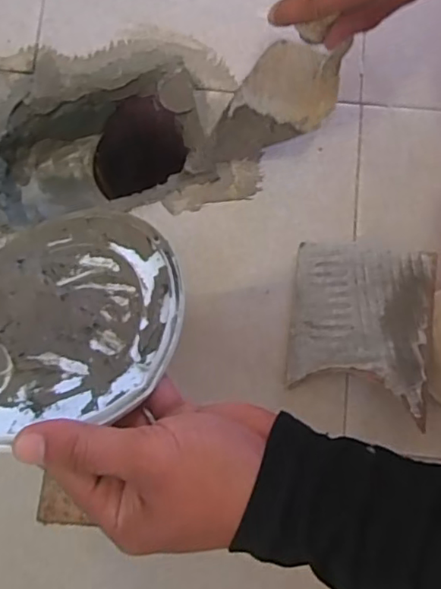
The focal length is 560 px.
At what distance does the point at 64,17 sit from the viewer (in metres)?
0.48

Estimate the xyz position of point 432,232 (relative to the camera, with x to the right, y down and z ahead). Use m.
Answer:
(0.180, -0.054, 0.479)

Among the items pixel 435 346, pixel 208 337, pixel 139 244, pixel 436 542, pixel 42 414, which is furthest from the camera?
pixel 208 337

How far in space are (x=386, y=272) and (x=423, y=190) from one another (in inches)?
3.89

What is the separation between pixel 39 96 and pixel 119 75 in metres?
0.07

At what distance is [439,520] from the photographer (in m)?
0.25

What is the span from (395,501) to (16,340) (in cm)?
22.3

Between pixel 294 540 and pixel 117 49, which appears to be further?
pixel 117 49

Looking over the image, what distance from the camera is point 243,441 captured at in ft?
0.85

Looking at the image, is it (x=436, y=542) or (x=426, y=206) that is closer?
(x=436, y=542)

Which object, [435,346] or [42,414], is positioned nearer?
[42,414]

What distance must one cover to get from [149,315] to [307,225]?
20.7 cm

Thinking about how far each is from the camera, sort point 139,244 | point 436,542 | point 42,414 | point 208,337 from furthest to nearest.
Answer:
point 208,337 → point 139,244 → point 42,414 → point 436,542

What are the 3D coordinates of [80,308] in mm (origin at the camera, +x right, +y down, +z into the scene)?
(-85, 8, 337)

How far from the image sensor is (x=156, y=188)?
19.13 inches

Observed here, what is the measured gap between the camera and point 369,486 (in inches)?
10.29

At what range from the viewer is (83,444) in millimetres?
263

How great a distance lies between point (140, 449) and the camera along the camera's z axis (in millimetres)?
257

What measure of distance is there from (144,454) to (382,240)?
0.30 meters

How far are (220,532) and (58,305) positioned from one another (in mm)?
161

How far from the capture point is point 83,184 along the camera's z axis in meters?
0.55

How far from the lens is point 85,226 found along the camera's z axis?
0.38m

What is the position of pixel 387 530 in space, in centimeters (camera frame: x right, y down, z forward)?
(6.9, 9.7, 24.5)
